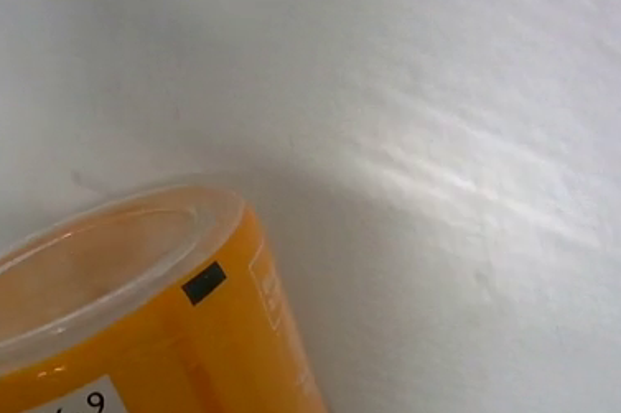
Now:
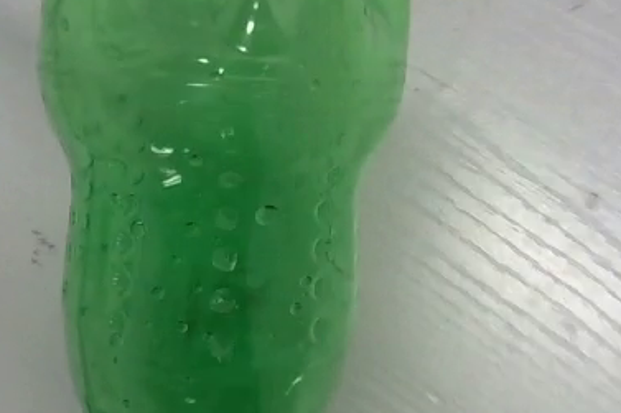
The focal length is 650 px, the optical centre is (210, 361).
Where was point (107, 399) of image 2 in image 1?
moved
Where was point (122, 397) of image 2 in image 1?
moved
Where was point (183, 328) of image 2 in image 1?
moved
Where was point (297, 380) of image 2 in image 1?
moved
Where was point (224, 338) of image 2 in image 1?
moved
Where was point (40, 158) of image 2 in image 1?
out of view
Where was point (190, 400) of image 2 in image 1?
moved
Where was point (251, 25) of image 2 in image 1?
out of view
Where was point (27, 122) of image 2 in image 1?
out of view
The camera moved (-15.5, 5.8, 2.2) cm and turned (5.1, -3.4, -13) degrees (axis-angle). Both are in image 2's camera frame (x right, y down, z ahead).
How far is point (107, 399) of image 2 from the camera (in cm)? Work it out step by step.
In image 1: it moved, so can't triangulate
Depth ≈ 11.8 cm
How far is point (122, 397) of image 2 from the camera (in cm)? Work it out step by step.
In image 1: it moved, so can't triangulate
Depth ≈ 11.5 cm
